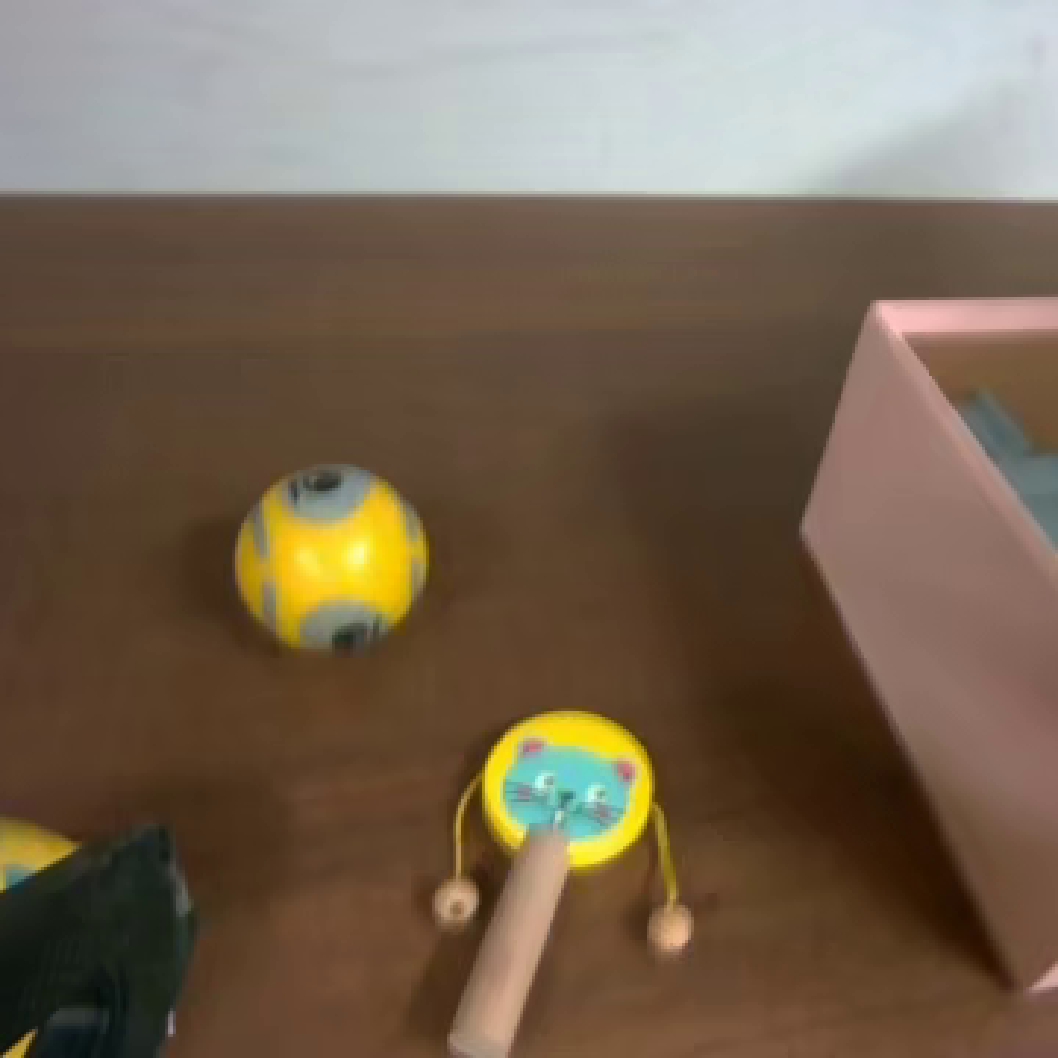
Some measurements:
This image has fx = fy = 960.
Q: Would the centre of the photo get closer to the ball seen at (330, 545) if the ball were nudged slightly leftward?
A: No.
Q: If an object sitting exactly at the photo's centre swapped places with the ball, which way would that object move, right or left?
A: Left.
